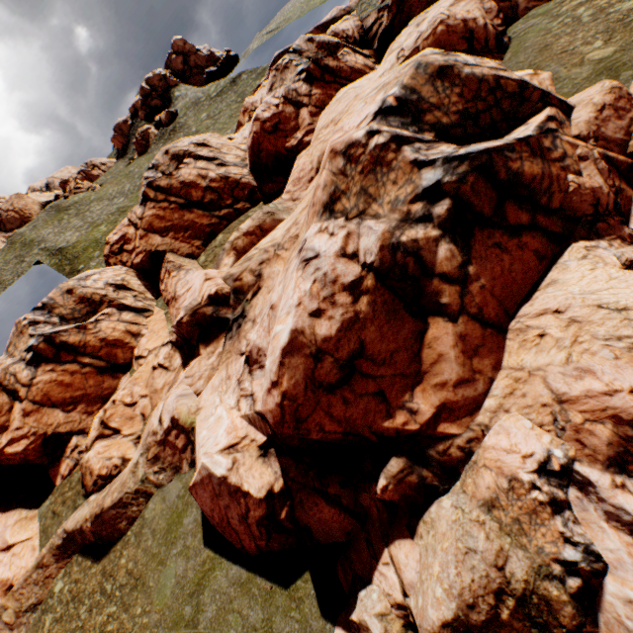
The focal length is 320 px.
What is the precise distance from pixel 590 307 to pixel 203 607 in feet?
49.3

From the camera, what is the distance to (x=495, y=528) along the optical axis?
6789mm

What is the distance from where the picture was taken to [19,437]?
2019 cm

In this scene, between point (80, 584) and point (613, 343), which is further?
point (80, 584)

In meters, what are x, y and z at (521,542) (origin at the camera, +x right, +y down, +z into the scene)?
(4.18, 4.60, 6.44)

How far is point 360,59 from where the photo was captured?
29078 mm

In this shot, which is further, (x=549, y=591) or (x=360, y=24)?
(x=360, y=24)

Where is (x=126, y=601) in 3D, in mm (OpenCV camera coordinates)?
(-7802, 11692, 12969)

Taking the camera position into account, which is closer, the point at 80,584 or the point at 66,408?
the point at 80,584

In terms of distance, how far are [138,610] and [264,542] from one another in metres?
6.80

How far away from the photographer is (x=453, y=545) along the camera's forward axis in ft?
23.2

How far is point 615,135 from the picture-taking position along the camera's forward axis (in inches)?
400

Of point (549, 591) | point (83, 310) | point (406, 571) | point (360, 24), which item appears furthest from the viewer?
point (360, 24)

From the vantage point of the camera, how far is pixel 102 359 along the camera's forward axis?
2294cm

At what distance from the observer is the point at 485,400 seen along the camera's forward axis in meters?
8.23

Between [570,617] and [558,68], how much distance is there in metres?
22.2

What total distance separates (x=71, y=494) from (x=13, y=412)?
7109 millimetres

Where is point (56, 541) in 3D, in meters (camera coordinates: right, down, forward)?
(-13.50, 11.70, 16.45)

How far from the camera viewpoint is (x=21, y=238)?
59719mm

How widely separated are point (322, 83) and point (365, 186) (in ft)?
75.9

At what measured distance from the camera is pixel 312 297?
9070 mm

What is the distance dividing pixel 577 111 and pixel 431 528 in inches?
545

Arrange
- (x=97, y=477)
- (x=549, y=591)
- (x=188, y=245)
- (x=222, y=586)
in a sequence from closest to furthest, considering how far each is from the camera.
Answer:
1. (x=549, y=591)
2. (x=222, y=586)
3. (x=97, y=477)
4. (x=188, y=245)
